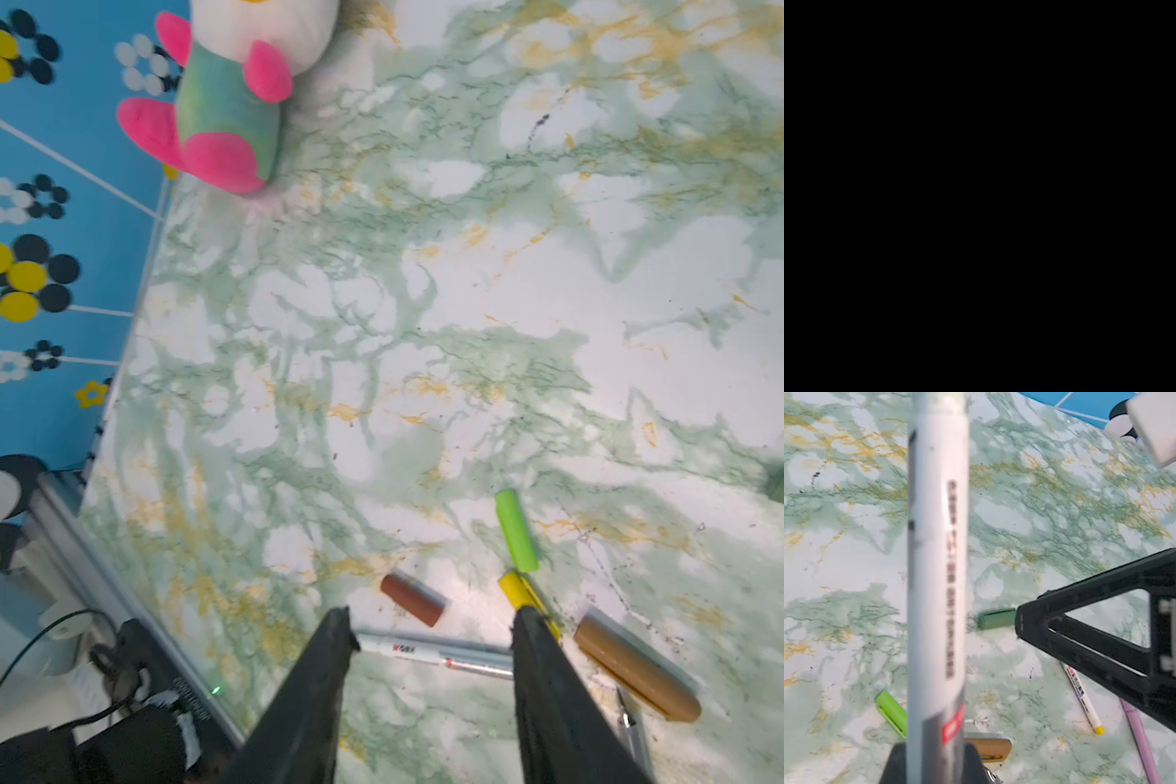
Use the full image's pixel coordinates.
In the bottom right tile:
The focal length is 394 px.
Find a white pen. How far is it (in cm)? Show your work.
Position in the image: (938, 517)
Opposite edges: (908, 562), (966, 563)
Size in pixels = √((966 − 908)² + (563 − 562)²) = 58 px
True size ≈ 1.0 cm
Distance = focal length × true size / size in pixels = 394 × 1.0 / 58 = 6.8 cm
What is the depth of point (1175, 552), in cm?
15.1
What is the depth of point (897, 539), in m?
0.400
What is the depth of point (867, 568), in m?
0.369
